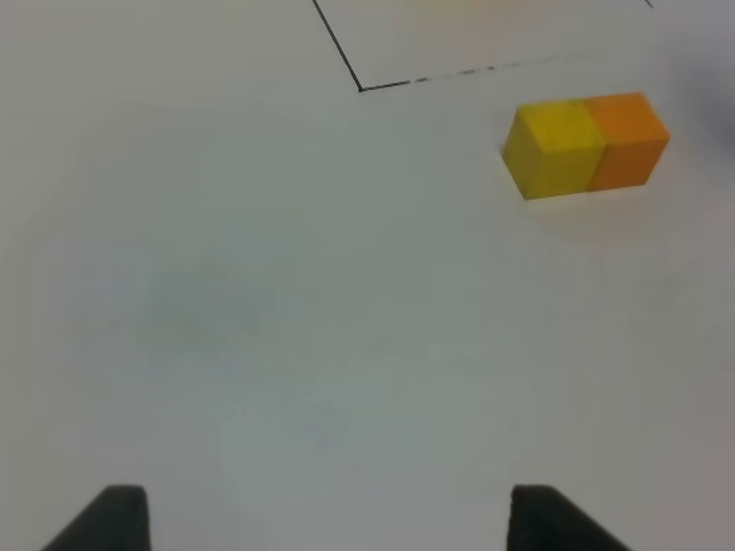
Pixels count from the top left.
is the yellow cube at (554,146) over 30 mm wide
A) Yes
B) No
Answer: A) Yes
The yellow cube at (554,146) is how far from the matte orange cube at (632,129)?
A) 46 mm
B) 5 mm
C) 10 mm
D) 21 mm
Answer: A) 46 mm
